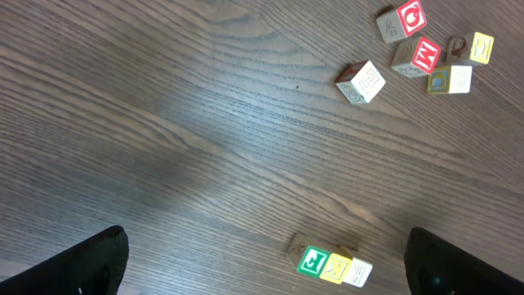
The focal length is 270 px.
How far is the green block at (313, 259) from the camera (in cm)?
27.9
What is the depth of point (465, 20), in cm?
32.1
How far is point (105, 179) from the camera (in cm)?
23.3
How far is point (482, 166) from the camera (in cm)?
36.6
